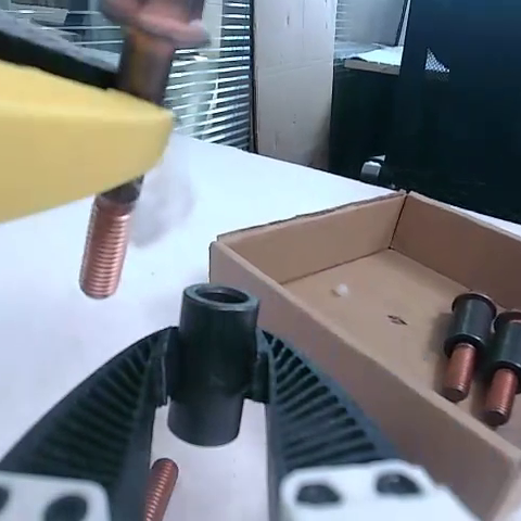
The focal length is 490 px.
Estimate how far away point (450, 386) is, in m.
0.200
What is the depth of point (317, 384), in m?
0.103
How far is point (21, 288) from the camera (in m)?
0.290
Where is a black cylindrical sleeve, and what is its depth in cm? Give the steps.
Location: (218, 373)
Edges: (205, 445), (223, 286)
Span in pixels = √((223 - 205)² + (445 - 286)²) = 160 px
Physical span ≈ 4.0 cm
Depth = focal length · physical span / span in pixels = 490 · 4.0 / 160 = 12.2 cm
